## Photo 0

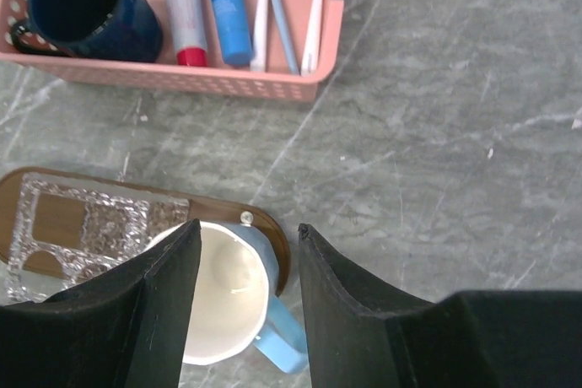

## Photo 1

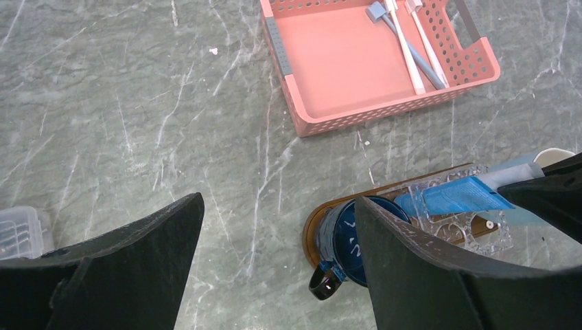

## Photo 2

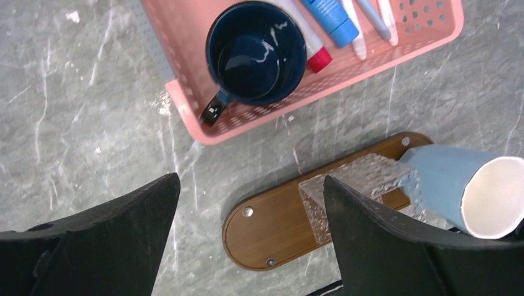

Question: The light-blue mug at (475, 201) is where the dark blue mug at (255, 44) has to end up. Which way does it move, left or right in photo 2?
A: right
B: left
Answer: A

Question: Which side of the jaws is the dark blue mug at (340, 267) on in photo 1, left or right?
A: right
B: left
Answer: A

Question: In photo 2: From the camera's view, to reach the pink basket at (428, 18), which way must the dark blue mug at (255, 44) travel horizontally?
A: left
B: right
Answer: B

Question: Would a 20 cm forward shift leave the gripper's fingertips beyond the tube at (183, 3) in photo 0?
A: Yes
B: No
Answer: B

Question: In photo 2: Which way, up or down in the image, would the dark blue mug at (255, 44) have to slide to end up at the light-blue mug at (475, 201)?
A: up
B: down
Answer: B

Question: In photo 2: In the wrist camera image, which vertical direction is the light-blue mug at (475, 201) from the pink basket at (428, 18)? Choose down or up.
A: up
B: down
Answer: B

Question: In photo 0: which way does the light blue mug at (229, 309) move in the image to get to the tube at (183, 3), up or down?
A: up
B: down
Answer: A

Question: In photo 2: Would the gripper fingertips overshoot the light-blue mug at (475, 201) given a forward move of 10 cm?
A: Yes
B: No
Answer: A

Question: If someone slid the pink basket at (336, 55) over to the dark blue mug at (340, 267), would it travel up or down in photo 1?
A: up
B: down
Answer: B

